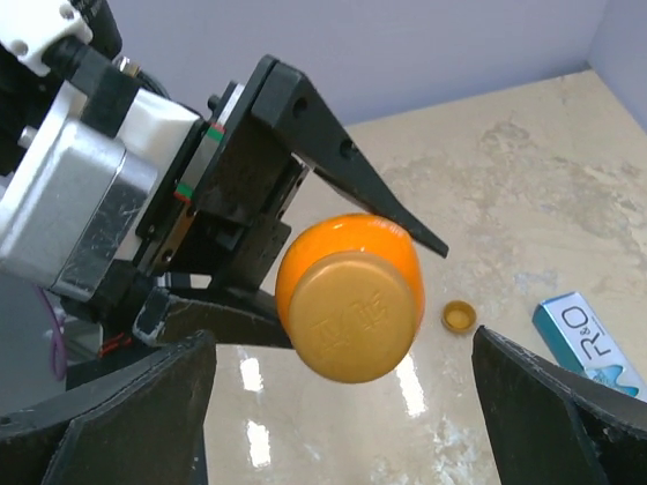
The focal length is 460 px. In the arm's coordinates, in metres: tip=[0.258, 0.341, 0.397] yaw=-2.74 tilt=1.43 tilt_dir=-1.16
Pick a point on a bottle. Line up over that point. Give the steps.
Bottle: at (349, 282)
Where the gripper would land: (342, 338)
Error right in the picture ≈ 0.004 m
Error up in the picture ≈ 0.008 m
Picture right, in the arm's axes = (cos(yaw), sin(yaw)) = (cos(-2.74), sin(-2.74)) = (-0.920, -0.391)
Picture up, in the arm's axes = (-sin(yaw), cos(yaw)) = (0.391, -0.920)
Move = error right × picture right + error up × picture up = 0.004 × (-0.920, -0.391) + 0.008 × (0.391, -0.920) = (-0.001, -0.009) m
Target = tip + move = (0.258, 0.341) + (-0.001, -0.009) = (0.257, 0.332) m
Distance to move = √((-0.001)² + (-0.009)²) = 0.009 m
Lined up before the move (within 0.02 m)? 0.009 < 0.02, so yes
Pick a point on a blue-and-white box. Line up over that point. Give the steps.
Blue-and-white box: at (582, 347)
Where the gripper would land: (342, 338)
Error right in the picture ≈ 0.230 m
Error up in the picture ≈ 0.135 m
Picture right, in the arm's axes = (cos(yaw), sin(yaw)) = (cos(-2.74), sin(-2.74)) = (-0.920, -0.391)
Picture up, in the arm's axes = (-sin(yaw), cos(yaw)) = (0.391, -0.920)
Move = error right × picture right + error up × picture up = 0.230 × (-0.920, -0.391) + 0.135 × (0.391, -0.920) = (-0.159, -0.214) m
Target = tip + move = (0.258, 0.341) + (-0.159, -0.214) = (0.099, 0.127) m
Distance to move = √((-0.159)² + (-0.214)²) = 0.267 m
Lined up before the move (within 0.02 m)? 0.267 ≥ 0.02, so no
